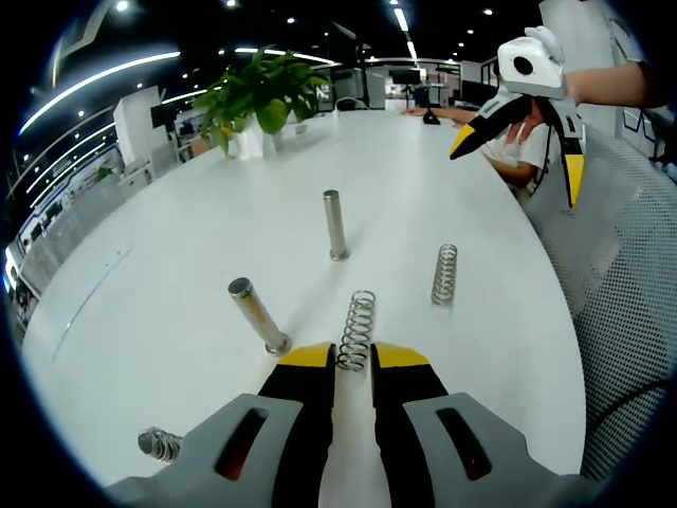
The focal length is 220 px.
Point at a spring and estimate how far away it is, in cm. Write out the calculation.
Location: (353, 349)
Edge pixels: (343, 327), (370, 333)
Span in pixels = sqrt((370 - 343)^2 + (333 - 327)^2) = 28 px
Actual span: about 1.7 cm
Distance from the camera = focal length * actual span / span in pixels = 220 * 1.7 / 28 = 13.4 cm
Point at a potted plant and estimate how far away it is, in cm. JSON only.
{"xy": [250, 103], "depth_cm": 39.1}
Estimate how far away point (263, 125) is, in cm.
43.5
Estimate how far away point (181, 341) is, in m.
0.125
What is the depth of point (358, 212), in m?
0.247
